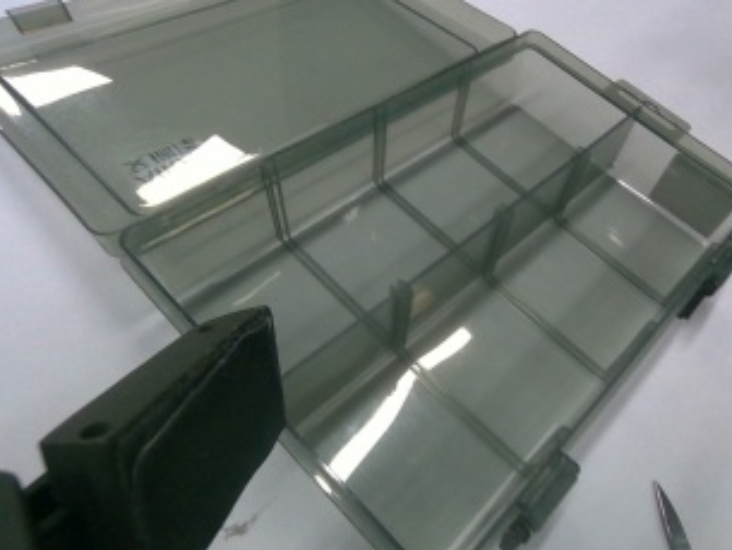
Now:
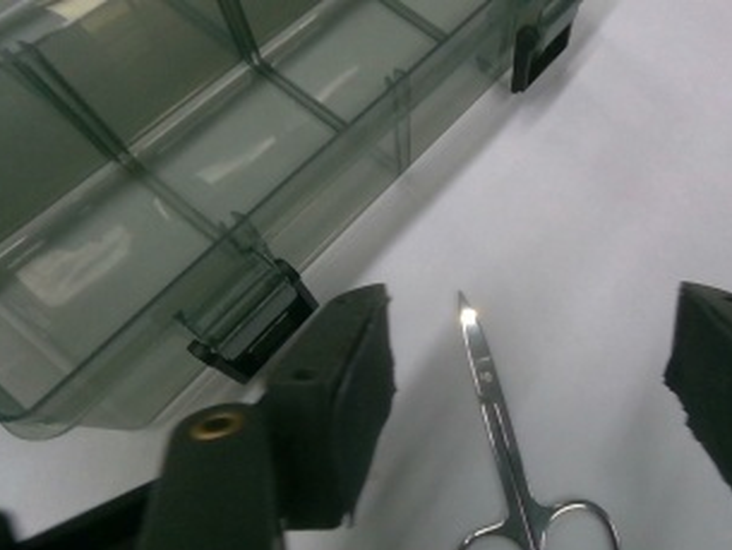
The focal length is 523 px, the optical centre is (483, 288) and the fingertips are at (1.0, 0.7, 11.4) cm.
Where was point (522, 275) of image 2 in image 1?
[699, 470]
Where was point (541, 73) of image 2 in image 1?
[698, 305]
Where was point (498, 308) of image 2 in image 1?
[684, 496]
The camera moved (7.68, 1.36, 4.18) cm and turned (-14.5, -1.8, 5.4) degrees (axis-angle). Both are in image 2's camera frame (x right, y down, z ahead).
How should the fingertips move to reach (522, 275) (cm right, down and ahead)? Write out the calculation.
In image 1: (699, 470)
Lens distortion: small
Corrected for the turn = (699, 470) rotated by (14.5, 1.8, -5.4) degrees = (717, 312)
Parallax in x = 717 - 522 = 195 px
Pixels from centre = 717 - 483 = 234 px
Depth = (focal length · move right - pixels from centre · move ahead) / parallax = (523 · 7.68 - 234 · 4.18) / 195 = (4016.64 - 978.12) / 195 = 3038.52 / 195 = 15.6 cm
Right of the camera = (x - centre x) · depth / focal length = (522 - 483) · 15.6 / 523 = 1.2 cm
Down from the camera = (y - centre y) · depth / focal length = (275 - 288) · 15.6 / 523 = -0.4 cm
From the fingertips = (right, down, depth) - fingertips = (1.2, -0.4, 15.6) - (1.0, 0.7, 11.4) = (0.2, -1.1, 4.2) cm
Between the fingers? no
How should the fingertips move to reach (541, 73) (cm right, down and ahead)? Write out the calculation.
In image 1: (698, 305)
Lens distortion: small
Corrected for the turn = (698, 305) rotated by (14.5, 1.8, -5.4) degrees = (718, 148)
Parallax in x = 718 - 541 = 177 px
Pixels from centre = 718 - 483 = 235 px
Depth = (focal length · move right - pixels from centre · move ahead) / parallax = (523 · 7.68 - 235 · 4.18) / 177 = (4016.64 - 982.3) / 177 = 3034.34 / 177 = 17.1 cm
Right of the camera = (x - centre x) · depth / focal length = (541 - 483) · 17.1 / 523 = 1.9 cm
Down from the camera = (y - centre y) · depth / focal length = (73 - 288) · 17.1 / 523 = -7.0 cm
From the fingertips = (right, down, depth) - fingertips = (1.9, -7.0, 17.1) - (1.0, 0.7, 11.4) = (0.9, -7.7, 5.7) cm
Between the fingers? no
